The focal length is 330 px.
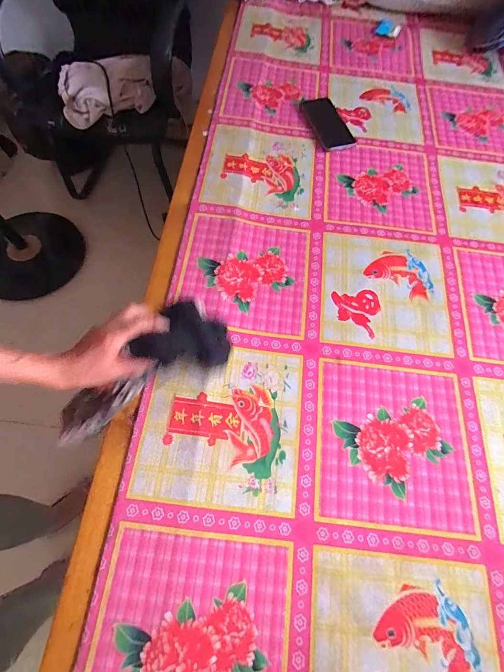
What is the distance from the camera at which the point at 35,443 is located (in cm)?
109.5

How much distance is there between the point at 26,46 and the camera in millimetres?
1337

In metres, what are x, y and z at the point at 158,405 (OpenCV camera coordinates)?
(-0.137, 0.101, 0.476)

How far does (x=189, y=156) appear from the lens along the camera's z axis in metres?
0.680

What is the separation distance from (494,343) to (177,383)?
20.69 inches

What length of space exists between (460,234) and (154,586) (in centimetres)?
77.4

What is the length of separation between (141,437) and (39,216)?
4.423ft

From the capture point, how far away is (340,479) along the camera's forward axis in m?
0.455

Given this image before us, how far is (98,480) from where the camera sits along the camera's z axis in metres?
0.444

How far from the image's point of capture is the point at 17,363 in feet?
1.251

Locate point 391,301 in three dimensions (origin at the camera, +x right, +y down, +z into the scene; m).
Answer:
(0.246, -0.061, 0.575)

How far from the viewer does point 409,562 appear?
0.421m

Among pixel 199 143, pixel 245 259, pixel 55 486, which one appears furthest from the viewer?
pixel 55 486

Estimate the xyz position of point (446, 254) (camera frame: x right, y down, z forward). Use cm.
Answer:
(36.9, -15.5, 62.1)

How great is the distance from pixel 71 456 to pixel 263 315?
3.097 feet

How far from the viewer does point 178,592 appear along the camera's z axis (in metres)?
0.393

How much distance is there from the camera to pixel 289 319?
556 mm

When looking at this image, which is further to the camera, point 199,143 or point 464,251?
point 199,143

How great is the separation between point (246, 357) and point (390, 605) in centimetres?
36.6

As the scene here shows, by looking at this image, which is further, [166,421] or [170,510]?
[166,421]

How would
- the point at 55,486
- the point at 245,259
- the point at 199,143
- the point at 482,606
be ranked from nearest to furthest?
1. the point at 482,606
2. the point at 245,259
3. the point at 199,143
4. the point at 55,486

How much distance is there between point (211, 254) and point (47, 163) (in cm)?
138.4

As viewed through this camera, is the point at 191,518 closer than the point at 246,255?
Yes
